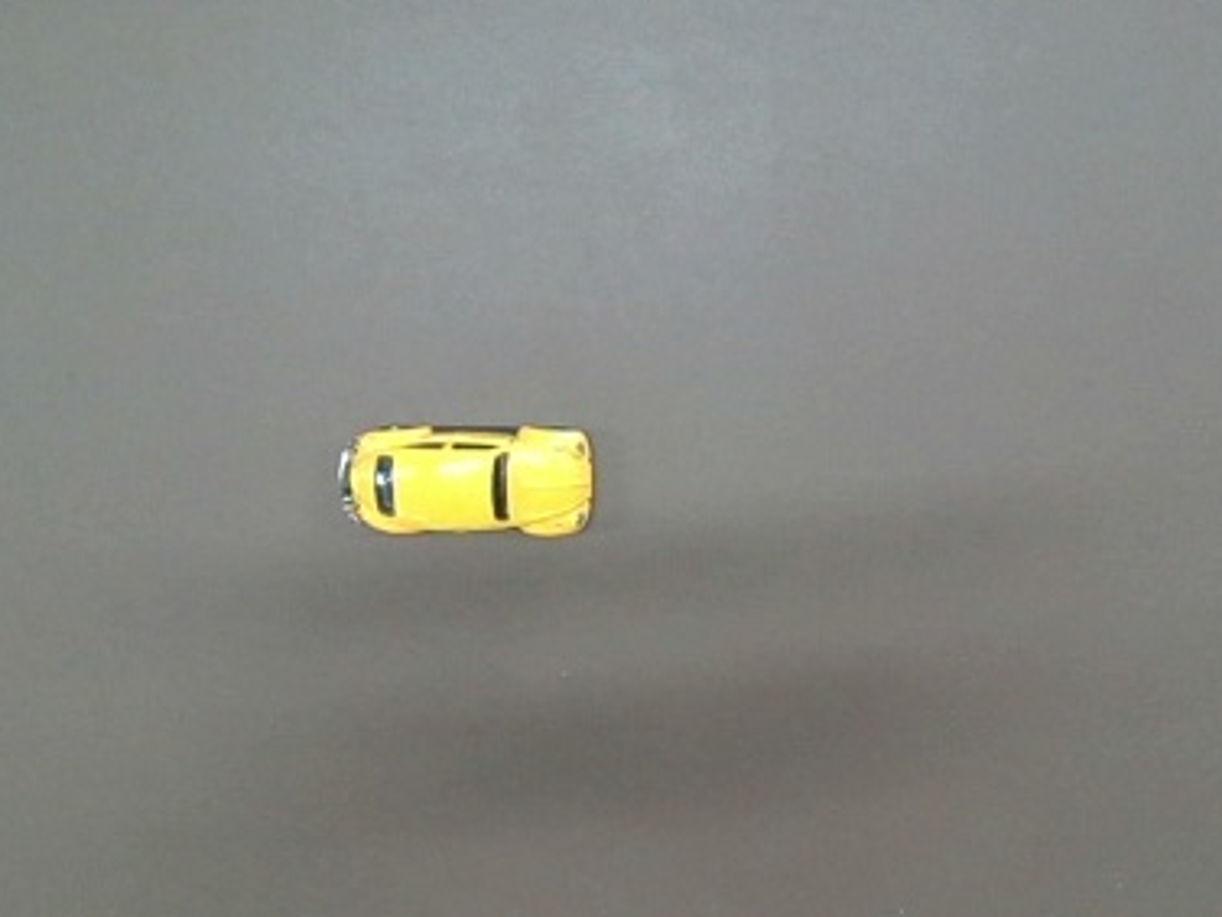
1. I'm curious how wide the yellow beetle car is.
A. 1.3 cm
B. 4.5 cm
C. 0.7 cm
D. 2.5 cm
B.
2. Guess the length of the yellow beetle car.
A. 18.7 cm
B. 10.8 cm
B.
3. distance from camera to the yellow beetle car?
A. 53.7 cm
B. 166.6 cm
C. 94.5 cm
A.
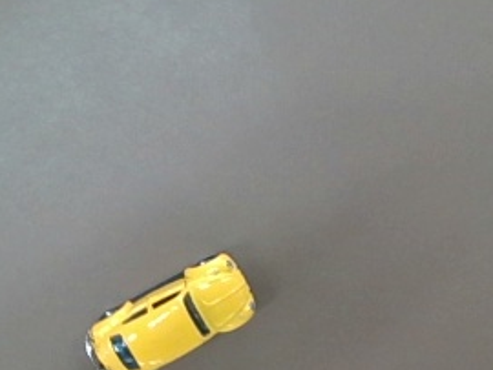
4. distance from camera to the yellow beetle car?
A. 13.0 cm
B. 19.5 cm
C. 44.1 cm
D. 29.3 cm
C.
